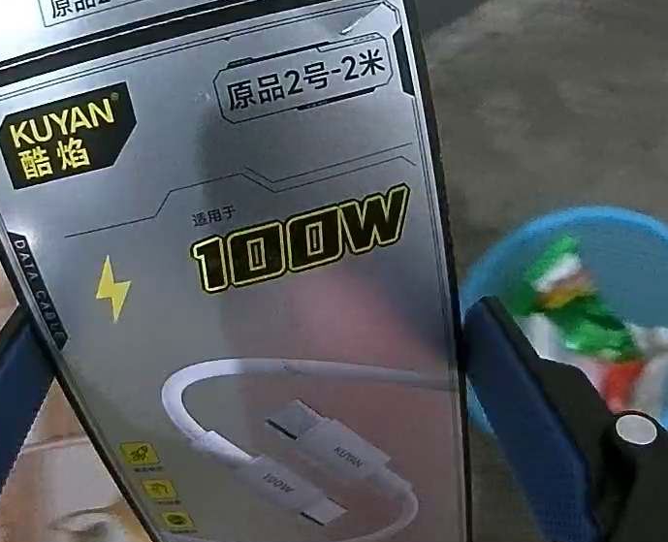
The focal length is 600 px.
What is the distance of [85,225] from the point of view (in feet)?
0.302

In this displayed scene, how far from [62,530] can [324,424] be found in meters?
0.225

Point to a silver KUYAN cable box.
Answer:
(231,255)

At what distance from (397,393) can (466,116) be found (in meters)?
0.919

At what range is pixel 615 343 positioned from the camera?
0.598m

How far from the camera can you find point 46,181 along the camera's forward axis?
87 millimetres

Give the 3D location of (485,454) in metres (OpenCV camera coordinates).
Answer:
(0.179, 0.220, 0.668)

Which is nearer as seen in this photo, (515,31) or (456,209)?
(456,209)

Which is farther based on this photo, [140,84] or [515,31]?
[515,31]

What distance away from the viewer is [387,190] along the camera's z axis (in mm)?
98

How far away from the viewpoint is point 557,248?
57.7 cm

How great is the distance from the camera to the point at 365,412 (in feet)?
0.396

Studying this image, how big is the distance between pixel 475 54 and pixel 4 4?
1.086 metres

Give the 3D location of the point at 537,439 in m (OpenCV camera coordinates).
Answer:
(0.032, 0.028, 0.089)

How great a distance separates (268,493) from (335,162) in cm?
7.9

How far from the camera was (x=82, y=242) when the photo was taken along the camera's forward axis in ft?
0.307

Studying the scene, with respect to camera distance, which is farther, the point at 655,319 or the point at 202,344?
the point at 655,319

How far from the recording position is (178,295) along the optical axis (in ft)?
0.331
